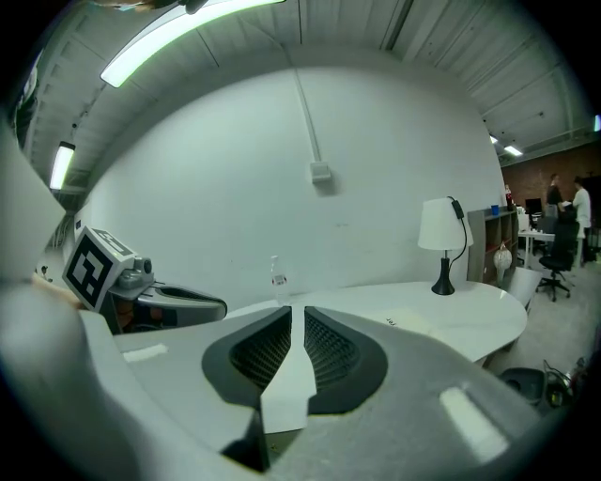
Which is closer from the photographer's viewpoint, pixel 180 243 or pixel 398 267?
pixel 398 267

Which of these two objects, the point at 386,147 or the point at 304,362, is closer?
the point at 304,362

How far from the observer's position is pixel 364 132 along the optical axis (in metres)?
0.61

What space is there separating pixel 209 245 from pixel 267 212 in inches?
14.65

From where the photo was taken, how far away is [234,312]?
0.58 meters

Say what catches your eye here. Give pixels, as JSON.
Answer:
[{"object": "tabletop", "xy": [469, 310]}]

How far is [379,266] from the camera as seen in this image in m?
0.65

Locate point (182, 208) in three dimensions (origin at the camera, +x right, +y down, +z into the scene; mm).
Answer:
(-698, -177, 703)

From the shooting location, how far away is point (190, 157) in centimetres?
68.5

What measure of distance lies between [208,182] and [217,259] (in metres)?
0.43

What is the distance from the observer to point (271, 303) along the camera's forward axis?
62.8 centimetres

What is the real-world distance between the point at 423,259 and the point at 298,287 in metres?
0.70

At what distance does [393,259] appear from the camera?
64.1 centimetres

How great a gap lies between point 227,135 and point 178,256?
783mm

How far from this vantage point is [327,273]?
26.25 inches

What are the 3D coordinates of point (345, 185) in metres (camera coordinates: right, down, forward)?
(0.221, -0.250, 0.639)

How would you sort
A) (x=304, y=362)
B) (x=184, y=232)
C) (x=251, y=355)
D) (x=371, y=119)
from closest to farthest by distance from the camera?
(x=251, y=355)
(x=304, y=362)
(x=371, y=119)
(x=184, y=232)

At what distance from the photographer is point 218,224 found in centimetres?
69.1
